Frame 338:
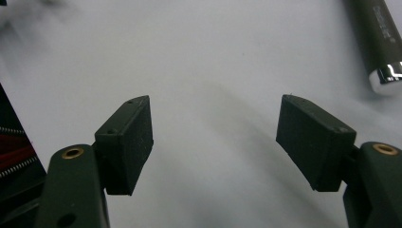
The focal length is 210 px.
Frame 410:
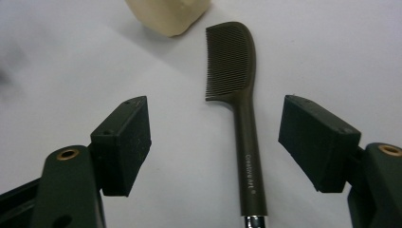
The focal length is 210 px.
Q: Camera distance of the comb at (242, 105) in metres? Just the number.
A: 0.184
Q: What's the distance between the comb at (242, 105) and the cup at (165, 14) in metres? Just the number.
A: 0.131
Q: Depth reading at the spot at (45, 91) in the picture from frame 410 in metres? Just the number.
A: 0.272
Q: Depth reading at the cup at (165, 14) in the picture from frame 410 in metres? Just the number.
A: 0.224
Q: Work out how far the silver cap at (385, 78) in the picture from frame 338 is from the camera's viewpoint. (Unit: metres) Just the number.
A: 0.109
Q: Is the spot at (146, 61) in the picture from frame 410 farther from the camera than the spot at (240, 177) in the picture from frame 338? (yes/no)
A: yes
